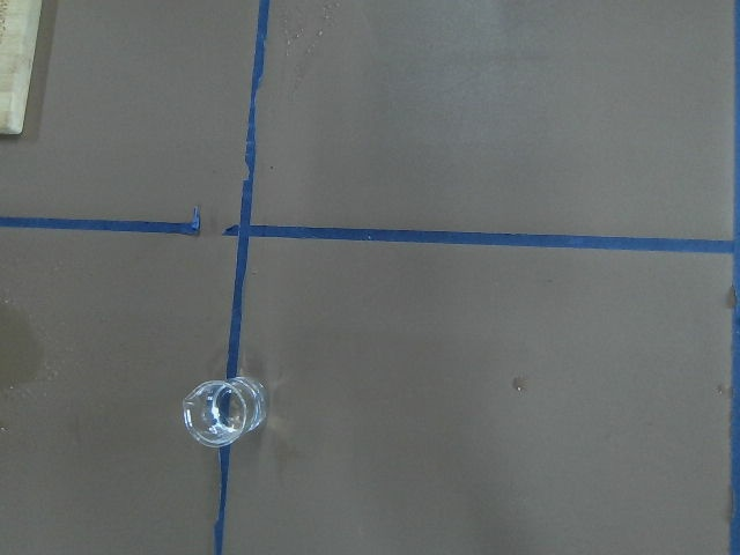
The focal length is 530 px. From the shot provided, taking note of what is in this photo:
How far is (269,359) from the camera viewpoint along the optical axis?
1.515 ft

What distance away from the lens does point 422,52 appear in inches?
18.22

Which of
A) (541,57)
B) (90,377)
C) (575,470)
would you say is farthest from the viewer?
(90,377)

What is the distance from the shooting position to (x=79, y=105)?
20.19 inches

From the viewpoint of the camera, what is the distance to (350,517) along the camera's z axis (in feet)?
1.44

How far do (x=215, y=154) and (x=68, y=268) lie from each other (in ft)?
0.58

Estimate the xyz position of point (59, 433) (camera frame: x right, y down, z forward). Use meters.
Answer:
(-0.285, 0.144, 0.487)

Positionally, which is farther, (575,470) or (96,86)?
(96,86)

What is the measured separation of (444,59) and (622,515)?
15.51 inches

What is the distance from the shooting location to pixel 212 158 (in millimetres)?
486

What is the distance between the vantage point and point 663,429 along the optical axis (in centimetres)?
40.8

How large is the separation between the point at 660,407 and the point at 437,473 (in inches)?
7.08

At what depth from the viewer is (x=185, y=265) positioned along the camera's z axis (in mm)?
481

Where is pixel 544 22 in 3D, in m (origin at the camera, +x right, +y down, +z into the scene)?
(0.145, -0.213, 0.448)

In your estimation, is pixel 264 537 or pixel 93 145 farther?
pixel 93 145

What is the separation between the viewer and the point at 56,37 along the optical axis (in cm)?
52.4

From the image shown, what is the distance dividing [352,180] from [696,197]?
10.86 inches

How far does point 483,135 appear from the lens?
448mm

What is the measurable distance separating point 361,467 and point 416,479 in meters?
0.05

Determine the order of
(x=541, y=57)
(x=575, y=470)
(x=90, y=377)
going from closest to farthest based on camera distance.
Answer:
1. (x=575, y=470)
2. (x=541, y=57)
3. (x=90, y=377)

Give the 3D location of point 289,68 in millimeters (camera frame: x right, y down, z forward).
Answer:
(-74, -186, 481)

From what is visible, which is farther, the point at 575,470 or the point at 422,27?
the point at 422,27

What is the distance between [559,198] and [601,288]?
80 mm
